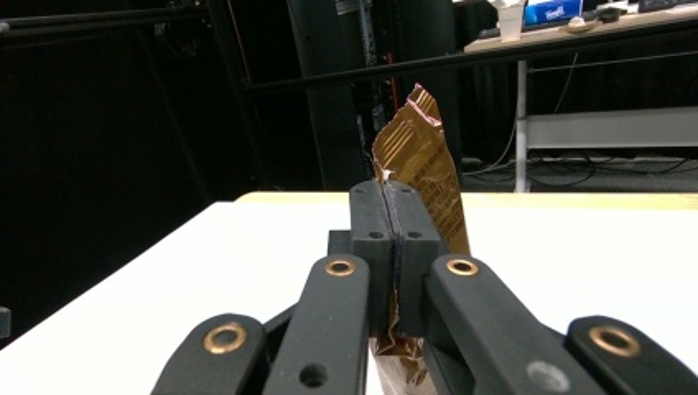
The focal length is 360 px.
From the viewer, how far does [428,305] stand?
0.254ft

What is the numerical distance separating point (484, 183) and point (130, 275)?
67.04 inches

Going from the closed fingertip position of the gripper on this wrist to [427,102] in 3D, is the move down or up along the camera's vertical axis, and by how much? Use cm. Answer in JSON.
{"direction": "up", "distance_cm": 4.0}

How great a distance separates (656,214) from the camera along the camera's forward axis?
365 millimetres

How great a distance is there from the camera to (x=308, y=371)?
0.163ft

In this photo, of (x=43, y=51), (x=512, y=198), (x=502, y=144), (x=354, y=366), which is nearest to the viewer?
(x=354, y=366)

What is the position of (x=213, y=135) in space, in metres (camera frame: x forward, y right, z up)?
(1.412, -0.534, 0.243)

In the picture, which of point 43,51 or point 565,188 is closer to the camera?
point 43,51

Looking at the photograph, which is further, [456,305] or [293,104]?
[293,104]

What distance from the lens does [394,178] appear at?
124 millimetres

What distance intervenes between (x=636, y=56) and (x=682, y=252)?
5.362 ft

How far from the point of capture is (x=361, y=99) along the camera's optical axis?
1.853 m

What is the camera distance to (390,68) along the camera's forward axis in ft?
3.702

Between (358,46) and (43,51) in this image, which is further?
(358,46)

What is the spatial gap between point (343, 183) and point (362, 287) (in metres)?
1.591

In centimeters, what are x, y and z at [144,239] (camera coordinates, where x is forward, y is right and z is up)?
(118.9, -68.2, -14.1)

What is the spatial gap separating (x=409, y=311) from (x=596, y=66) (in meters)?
1.917

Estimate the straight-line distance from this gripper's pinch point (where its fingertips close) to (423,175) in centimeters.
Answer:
2.4

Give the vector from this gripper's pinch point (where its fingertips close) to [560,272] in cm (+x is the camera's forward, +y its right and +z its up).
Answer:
(20.6, 18.1, -6.1)

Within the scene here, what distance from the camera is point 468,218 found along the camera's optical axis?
43.0 centimetres

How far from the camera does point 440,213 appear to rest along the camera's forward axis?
0.410ft

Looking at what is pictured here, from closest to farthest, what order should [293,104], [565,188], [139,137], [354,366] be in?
1. [354,366]
2. [139,137]
3. [293,104]
4. [565,188]

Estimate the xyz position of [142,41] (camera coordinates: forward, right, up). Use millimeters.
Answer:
(1143, -663, 500)

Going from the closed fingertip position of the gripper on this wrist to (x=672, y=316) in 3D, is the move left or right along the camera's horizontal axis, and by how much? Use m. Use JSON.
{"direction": "right", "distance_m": 0.226}

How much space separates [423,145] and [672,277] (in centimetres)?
30.3

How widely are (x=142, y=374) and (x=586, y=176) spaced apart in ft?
6.443

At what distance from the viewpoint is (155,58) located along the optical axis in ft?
3.898
